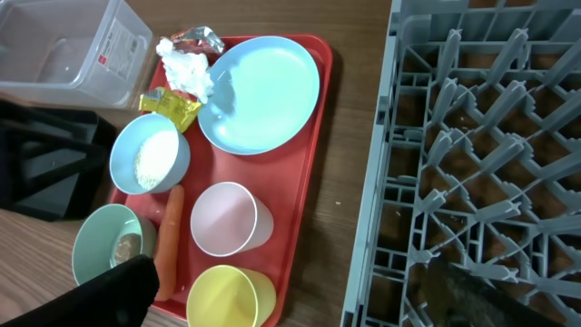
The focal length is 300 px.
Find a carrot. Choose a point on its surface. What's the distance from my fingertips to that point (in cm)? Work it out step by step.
Where the fingertips would meet: at (286, 271), depth: about 9.5 cm
Carrot: at (168, 235), depth: about 39.0 cm
Ahead = object depth - fingertip depth = 39.0 - 9.5 = 29.5 cm
Right of the fingertips: about -15.8 cm
Down from the fingertips: about 6.2 cm
Total distance = sqrt(ahead^2 + right^2 + down^2) = sqrt(29.5^2 + (-15.8)^2 + 6.2^2) = 34.0 cm
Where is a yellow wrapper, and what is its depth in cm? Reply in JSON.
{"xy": [160, 101], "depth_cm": 41.4}
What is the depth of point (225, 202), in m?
0.334
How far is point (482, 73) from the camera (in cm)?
33.1
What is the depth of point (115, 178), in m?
0.428
